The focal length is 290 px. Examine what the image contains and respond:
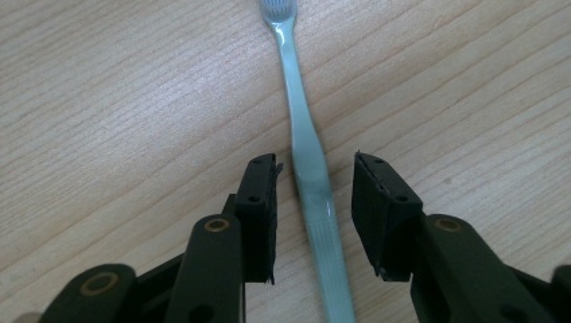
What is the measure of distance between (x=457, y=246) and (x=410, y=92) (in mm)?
68

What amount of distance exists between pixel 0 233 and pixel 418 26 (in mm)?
184

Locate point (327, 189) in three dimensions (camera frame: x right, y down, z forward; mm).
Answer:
(17, 11, 117)

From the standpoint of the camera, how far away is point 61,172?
114 millimetres

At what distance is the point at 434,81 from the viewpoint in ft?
0.366

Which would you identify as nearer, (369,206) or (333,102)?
(369,206)

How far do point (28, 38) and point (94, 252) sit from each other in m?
0.085

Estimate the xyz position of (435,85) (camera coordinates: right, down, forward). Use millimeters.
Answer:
(58, -29, 112)

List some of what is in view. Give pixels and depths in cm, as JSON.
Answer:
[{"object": "pale green toothbrush", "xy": [290, 81], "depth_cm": 10.8}]

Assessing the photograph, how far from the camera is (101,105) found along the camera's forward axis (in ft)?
0.358

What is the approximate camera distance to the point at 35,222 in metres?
0.119

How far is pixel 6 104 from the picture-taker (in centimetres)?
10.8

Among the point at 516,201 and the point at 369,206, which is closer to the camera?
the point at 369,206

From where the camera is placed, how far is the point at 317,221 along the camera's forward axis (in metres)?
0.118

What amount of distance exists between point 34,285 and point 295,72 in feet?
0.467

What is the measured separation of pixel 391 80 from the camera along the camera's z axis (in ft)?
0.365

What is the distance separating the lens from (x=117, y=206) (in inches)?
4.65
